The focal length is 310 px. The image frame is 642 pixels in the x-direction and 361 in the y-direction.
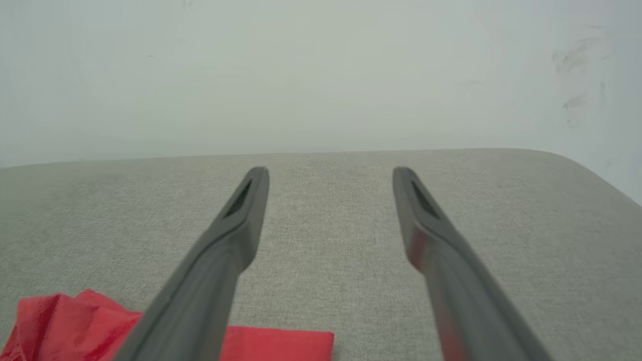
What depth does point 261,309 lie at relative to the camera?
252 mm

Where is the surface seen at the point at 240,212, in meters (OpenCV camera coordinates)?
(-0.022, 0.009, 0.088)

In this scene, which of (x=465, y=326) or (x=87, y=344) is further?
(x=87, y=344)

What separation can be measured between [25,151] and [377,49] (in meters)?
0.921

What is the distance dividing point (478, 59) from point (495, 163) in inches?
10.02

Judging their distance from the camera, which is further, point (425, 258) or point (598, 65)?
point (598, 65)

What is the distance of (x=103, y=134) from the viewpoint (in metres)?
0.738

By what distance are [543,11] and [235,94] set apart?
23.94 inches

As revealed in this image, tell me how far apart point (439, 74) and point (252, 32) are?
37.5 cm

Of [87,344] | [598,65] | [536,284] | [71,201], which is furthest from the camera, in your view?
[598,65]

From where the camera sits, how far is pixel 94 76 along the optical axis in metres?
0.667

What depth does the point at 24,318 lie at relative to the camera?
20.8cm

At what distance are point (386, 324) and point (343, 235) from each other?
9.8 centimetres

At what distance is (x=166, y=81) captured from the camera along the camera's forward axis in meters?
0.656

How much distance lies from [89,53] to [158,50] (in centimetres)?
16.1

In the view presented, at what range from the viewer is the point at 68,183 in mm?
474

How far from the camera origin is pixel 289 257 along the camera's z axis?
29.6 cm

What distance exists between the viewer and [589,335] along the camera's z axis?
0.720ft

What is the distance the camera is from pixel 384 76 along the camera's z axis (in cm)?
60.7

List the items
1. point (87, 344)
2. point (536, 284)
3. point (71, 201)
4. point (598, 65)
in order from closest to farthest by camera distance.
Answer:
point (87, 344)
point (536, 284)
point (71, 201)
point (598, 65)

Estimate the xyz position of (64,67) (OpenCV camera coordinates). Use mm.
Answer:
(-567, -249, 665)

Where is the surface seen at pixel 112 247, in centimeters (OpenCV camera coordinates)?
(-21.5, 6.9, 32.5)

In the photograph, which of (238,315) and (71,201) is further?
(71,201)
